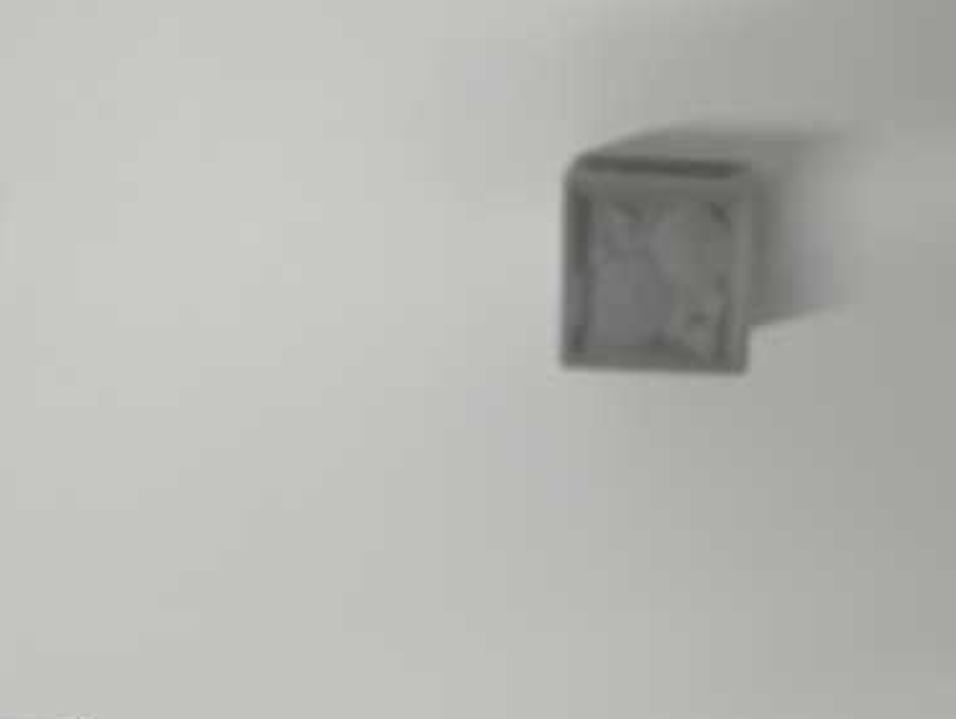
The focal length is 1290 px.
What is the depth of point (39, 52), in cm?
39.2
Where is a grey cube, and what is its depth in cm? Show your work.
Pixel: (660, 229)
Opposite edges: (565, 259), (754, 267)
Apparent size = √((754 − 565)² + (267 − 259)²) = 189 px
Physical size ≈ 5.2 cm
Depth = focal length × physical size ÷ apparent size = 1290 × 5.2 ÷ 189 = 35.5 cm
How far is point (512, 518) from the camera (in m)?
0.432
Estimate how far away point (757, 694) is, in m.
0.449
